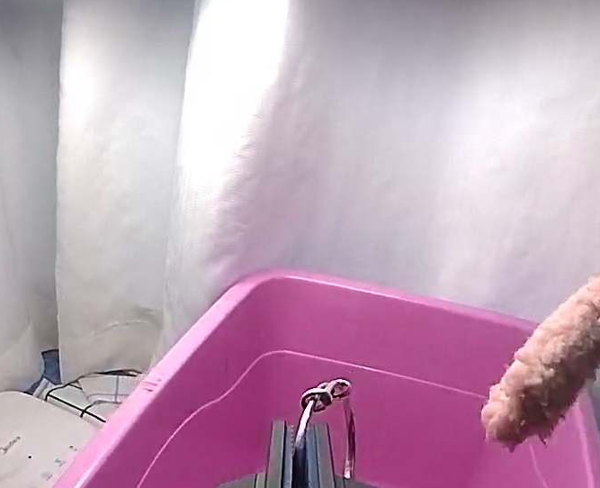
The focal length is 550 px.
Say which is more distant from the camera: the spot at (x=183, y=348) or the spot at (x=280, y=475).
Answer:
the spot at (x=183, y=348)
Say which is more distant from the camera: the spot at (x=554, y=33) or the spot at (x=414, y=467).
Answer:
the spot at (x=414, y=467)
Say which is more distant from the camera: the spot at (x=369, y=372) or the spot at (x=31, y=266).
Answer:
the spot at (x=31, y=266)
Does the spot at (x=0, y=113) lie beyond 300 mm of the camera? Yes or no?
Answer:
yes
